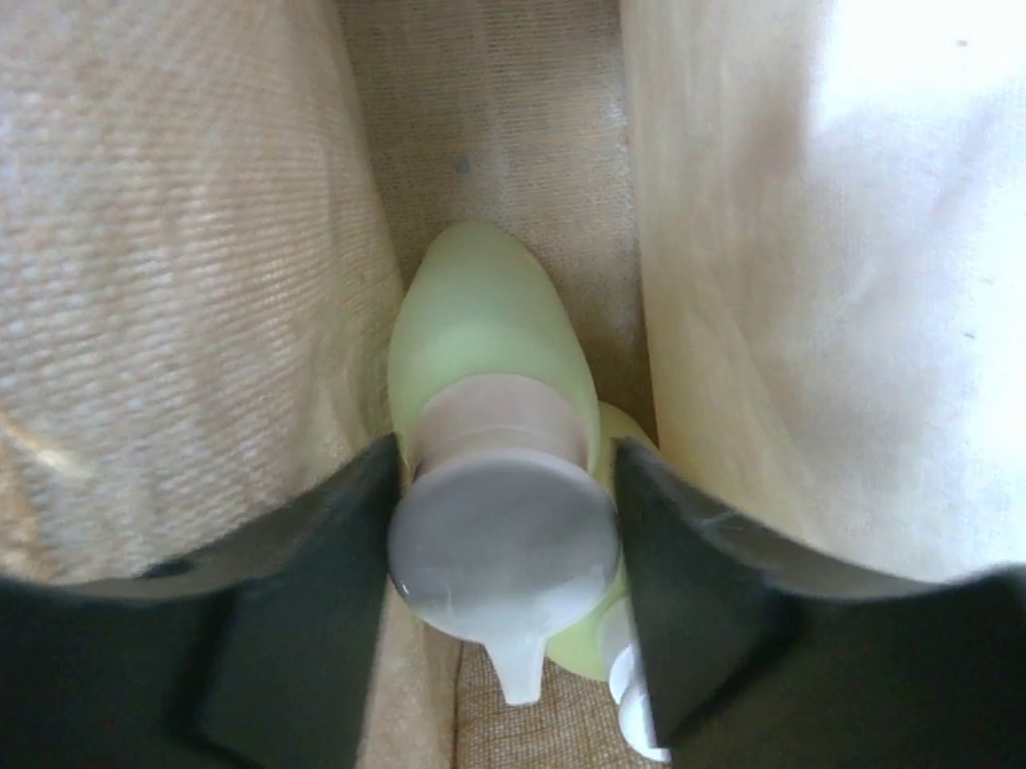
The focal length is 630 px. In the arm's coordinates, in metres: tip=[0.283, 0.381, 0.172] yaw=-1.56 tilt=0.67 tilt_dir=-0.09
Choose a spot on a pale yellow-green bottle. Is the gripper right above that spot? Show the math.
Pale yellow-green bottle: pixel (504, 545)
Spot straight below the gripper: (505, 457)
Gap right in the image ~ -0.003 m
Gap up in the image ~ -0.007 m
Image right, in the arm's axes = (cos(yaw), sin(yaw)) = (cos(-1.56), sin(-1.56)) = (0.011, -1.000)
Image up, in the arm's axes = (-sin(yaw), cos(yaw)) = (1.000, 0.011)
Move = gap right * image right + gap up * image up = -0.003 * (0.011, -1.000) + (-0.007) * (1.000, 0.011) = (-0.007, 0.003) m
Goal = tip + move = (0.283, 0.381) + (-0.007, 0.003) = (0.276, 0.384) m
Distance to move = sqrt((-0.007)**2 + 0.003**2) = 0.008 m
Lined up (within 0.02 m)? 0.008 < 0.02, so yes
